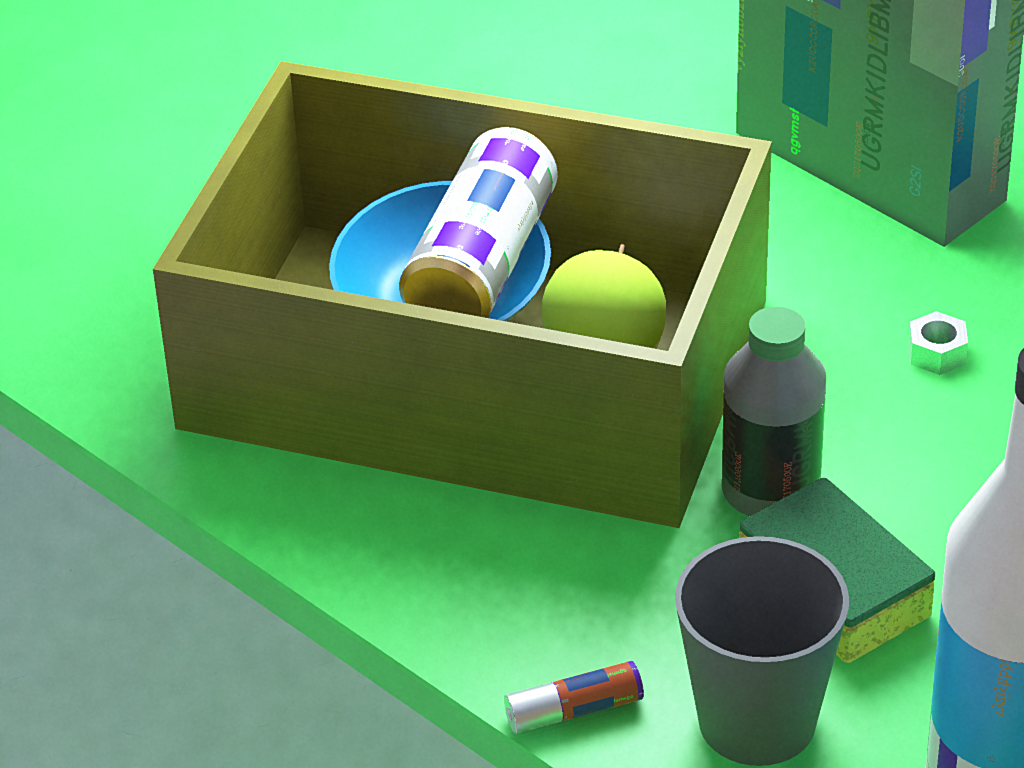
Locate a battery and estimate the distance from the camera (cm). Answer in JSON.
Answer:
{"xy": [573, 697], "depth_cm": 155.8}

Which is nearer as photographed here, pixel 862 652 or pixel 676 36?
pixel 862 652

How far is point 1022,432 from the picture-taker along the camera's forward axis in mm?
1332

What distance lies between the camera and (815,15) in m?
1.823

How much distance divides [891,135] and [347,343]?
38.3 centimetres

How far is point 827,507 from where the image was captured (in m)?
1.634

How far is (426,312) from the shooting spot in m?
1.631

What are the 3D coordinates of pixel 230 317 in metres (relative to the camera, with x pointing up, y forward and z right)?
(0.037, 1.671, -0.155)

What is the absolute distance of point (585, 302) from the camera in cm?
165.0

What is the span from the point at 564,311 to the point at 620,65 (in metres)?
0.381

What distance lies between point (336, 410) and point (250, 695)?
1162 millimetres

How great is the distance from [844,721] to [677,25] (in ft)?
2.041

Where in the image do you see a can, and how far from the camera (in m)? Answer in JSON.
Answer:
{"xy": [481, 224], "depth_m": 1.668}

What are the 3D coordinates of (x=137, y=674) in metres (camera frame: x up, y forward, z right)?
(-0.272, 2.838, -0.350)

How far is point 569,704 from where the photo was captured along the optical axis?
61.33 inches

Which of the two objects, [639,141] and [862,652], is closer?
[862,652]

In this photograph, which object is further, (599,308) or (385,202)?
(385,202)

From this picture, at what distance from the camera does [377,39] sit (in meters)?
2.024

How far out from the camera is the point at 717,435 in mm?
1728
